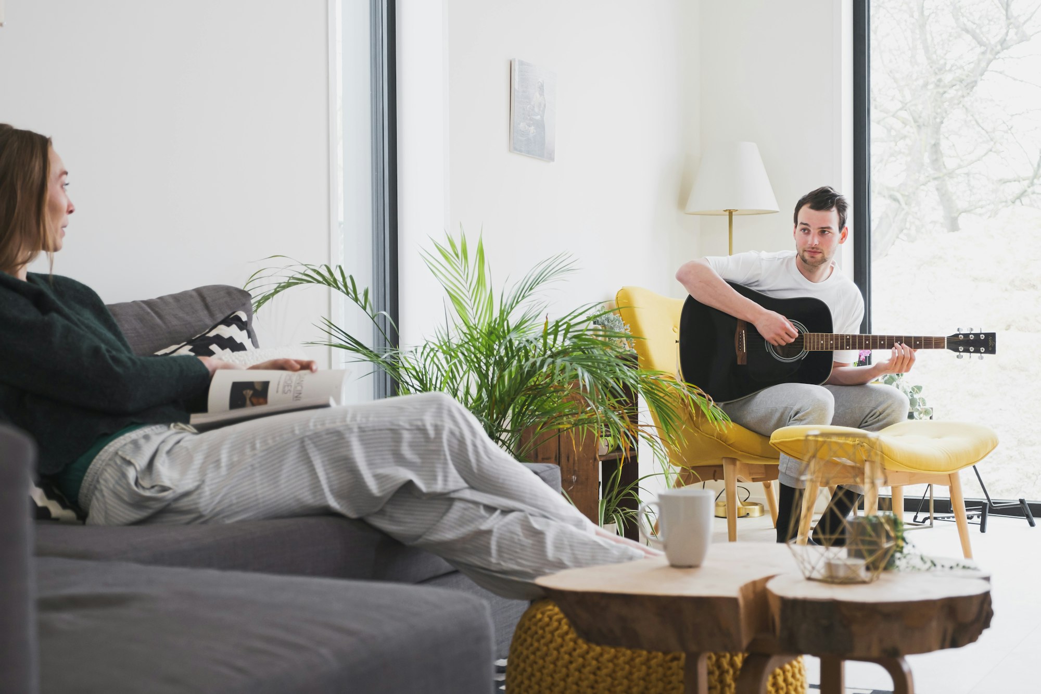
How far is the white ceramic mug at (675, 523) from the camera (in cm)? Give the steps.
Opposite edges: (675, 488), (675, 566)
Real size ≈ 10.1 cm
Apparent size = 566 - 488 = 78 px
Focal length ≈ 990 px
Distance from the camera = focal length * real size / apparent size = 990 * 10.1 / 78 = 128.2 cm
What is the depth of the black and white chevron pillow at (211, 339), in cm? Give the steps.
Opposite edges: (154, 354), (248, 330)
Real size ≈ 20.1 cm
Apparent size = sqrt((248 - 154)^2 + (354 - 330)^2) = 97 px
Distance from the camera = focal length * real size / apparent size = 990 * 20.1 / 97 = 205.1 cm
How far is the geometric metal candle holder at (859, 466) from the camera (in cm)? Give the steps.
Opposite edges: (848, 431), (848, 583)
Real size ≈ 19.0 cm
Apparent size = 583 - 431 = 152 px
Distance from the camera = focal length * real size / apparent size = 990 * 19.0 / 152 = 123.8 cm
